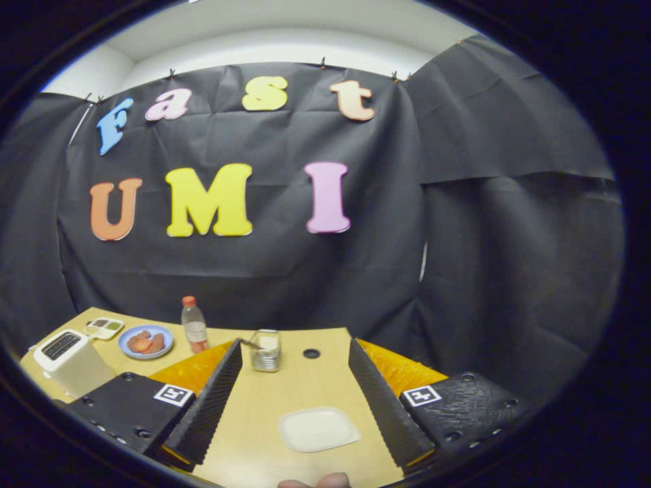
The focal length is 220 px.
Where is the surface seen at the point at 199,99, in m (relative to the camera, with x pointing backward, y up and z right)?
(-0.644, 0.767, -0.538)

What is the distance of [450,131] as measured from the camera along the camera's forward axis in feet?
2.050

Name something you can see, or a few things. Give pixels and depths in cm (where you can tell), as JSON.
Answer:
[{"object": "blue plate", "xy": [146, 341], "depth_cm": 45.2}, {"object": "small metal holder", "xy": [266, 351], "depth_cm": 51.6}, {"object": "red cap", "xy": [189, 301], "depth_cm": 45.7}, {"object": "small divided tray", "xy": [104, 328]}, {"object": "wooden table", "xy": [293, 386], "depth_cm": 43.0}, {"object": "white toaster", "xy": [70, 359]}]

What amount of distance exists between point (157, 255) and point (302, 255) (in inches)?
23.98

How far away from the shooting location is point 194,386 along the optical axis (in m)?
0.067

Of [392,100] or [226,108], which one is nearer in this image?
[226,108]

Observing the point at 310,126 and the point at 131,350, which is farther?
the point at 310,126

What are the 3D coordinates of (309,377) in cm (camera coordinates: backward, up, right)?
(-47.0, -40.3, -3.0)

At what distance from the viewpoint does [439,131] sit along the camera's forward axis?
683 mm

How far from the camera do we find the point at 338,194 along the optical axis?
81.2cm

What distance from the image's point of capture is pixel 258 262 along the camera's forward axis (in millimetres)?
798

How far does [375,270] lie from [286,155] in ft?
2.111

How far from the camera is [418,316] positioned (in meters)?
0.856

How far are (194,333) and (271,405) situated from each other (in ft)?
0.955

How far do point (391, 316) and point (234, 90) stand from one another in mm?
1382

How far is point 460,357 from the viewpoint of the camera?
58.0 cm

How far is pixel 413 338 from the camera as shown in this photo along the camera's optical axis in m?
0.861

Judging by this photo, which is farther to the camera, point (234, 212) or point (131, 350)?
point (234, 212)
